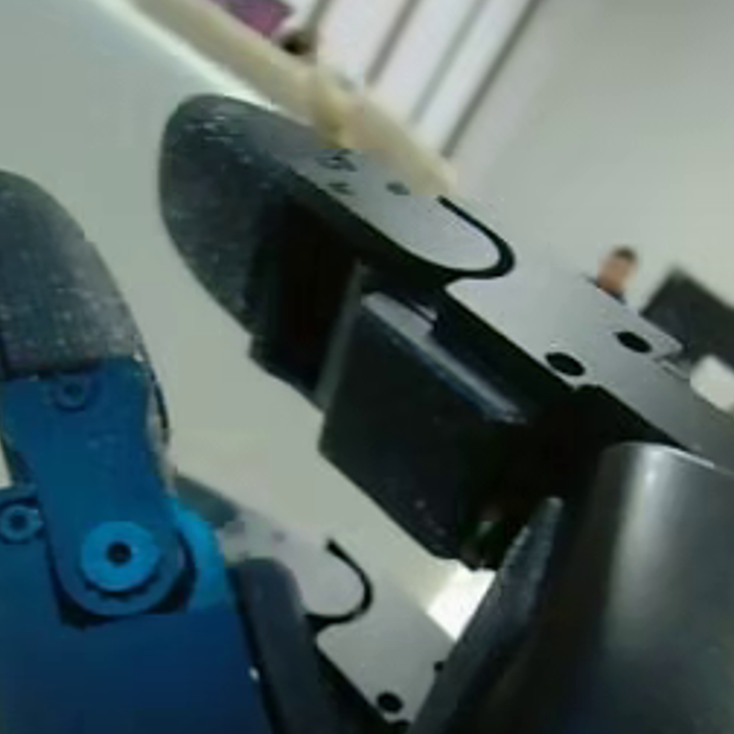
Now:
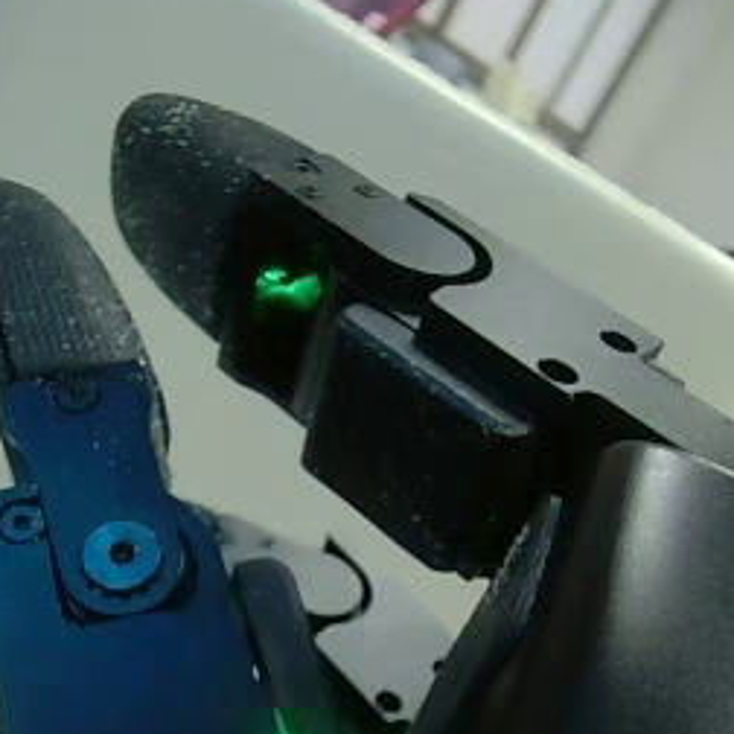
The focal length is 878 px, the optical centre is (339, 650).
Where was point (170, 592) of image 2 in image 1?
on the gripper
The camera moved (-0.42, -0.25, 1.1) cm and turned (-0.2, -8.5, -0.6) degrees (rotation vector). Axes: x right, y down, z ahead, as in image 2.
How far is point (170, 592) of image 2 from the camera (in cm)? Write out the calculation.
Same point in image 1: it moves with the camera, so can't triangulate
Estimated depth ≈ 7.6 cm
